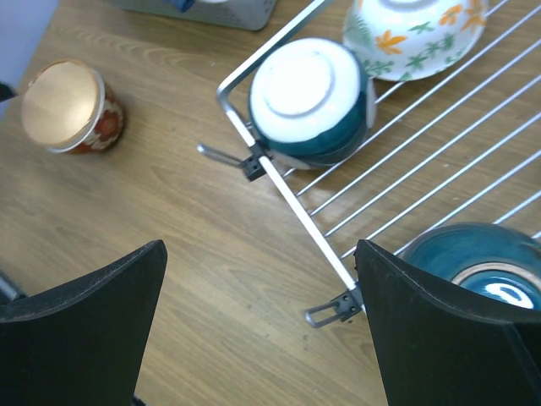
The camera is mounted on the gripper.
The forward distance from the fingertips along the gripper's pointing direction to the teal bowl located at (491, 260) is 1.8 centimetres.
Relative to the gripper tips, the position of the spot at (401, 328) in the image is lower.
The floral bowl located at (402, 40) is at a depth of 26.5 centimetres.
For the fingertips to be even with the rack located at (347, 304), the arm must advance 2.9 centimetres.
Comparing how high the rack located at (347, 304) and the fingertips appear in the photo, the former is lower.
